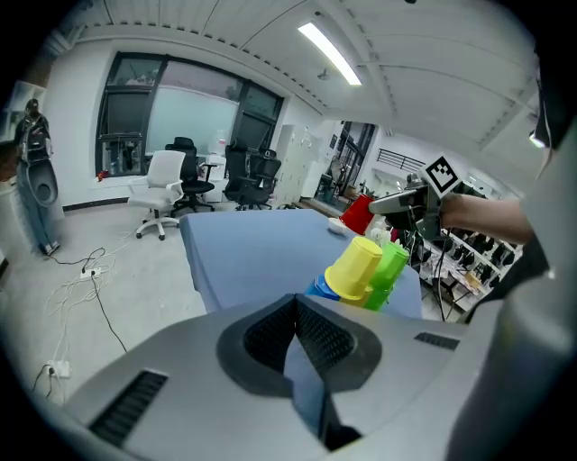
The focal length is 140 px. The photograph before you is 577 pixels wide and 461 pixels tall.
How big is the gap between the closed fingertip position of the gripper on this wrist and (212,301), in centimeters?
18.1

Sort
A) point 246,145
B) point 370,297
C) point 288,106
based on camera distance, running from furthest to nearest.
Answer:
point 288,106, point 246,145, point 370,297

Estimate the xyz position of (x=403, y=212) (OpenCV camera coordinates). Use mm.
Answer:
(222, -34, 227)

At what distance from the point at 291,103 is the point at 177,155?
2.827 metres

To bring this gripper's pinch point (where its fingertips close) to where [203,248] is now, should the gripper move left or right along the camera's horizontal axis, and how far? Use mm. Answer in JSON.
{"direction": "left", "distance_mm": 218}

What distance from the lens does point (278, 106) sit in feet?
8.645

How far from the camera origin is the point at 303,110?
279.4 cm

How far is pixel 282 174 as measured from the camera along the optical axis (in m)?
2.947

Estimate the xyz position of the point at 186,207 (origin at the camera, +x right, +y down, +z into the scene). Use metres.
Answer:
(-1.615, -0.342, 1.763)

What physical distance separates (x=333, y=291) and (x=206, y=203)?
8.860 feet

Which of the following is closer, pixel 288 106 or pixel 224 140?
pixel 224 140

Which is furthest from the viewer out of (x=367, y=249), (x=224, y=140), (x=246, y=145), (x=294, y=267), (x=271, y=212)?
(x=224, y=140)

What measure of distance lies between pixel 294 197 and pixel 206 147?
7.758ft

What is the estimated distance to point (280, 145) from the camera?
110.92 inches

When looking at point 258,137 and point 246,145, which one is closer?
point 246,145

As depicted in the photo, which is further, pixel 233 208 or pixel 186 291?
pixel 233 208

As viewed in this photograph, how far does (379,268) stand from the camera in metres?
0.217

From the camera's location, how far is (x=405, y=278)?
422mm

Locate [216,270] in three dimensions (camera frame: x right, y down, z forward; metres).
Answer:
(-0.153, 0.083, 0.251)

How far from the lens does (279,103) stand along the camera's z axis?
2598 mm

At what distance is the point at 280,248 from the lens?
387 millimetres

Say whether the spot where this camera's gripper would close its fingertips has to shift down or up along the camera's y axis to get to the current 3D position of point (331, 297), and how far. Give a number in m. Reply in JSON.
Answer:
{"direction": "down", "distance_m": 0.046}

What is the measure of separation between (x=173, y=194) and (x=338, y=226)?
5.577 ft

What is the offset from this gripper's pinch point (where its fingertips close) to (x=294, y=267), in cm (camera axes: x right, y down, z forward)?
(-0.2, 4.1, 22.1)

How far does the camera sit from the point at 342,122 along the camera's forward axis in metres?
3.841

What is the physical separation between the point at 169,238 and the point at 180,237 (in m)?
0.135

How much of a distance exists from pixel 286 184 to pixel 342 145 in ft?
10.830
